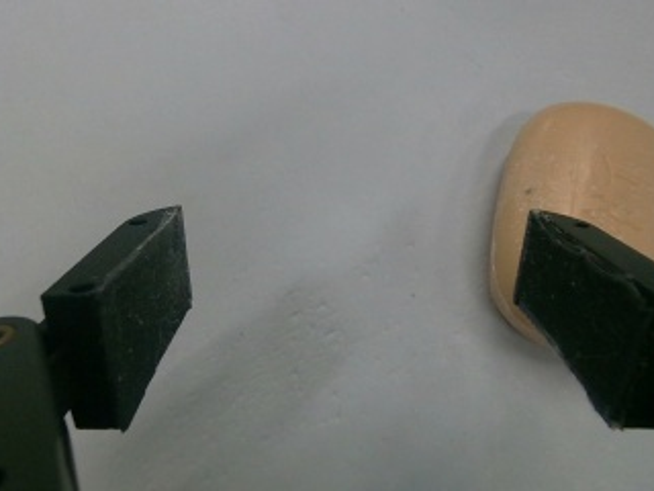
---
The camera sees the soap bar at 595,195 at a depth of 134mm.
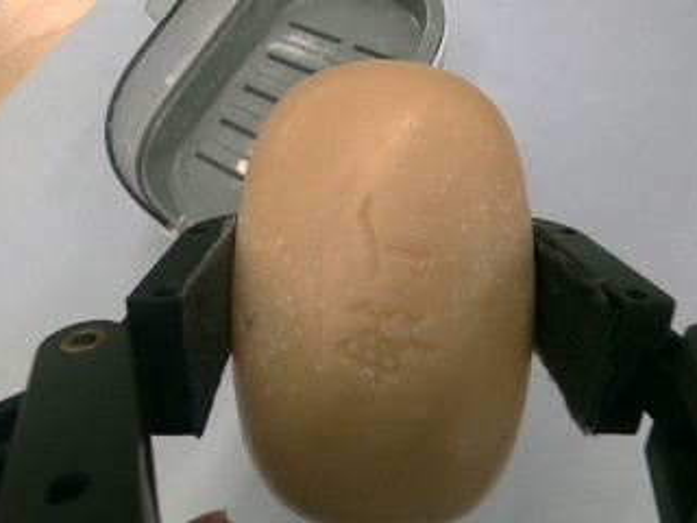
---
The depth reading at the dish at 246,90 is 183mm.
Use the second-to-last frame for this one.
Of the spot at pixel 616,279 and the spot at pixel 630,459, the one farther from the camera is the spot at pixel 630,459.
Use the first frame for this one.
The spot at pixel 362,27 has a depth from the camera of 197mm.
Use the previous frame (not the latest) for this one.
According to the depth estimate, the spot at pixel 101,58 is 179mm from the camera.
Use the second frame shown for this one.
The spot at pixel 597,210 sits 203mm from the camera.
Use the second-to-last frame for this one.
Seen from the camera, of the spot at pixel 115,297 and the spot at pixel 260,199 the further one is the spot at pixel 260,199.
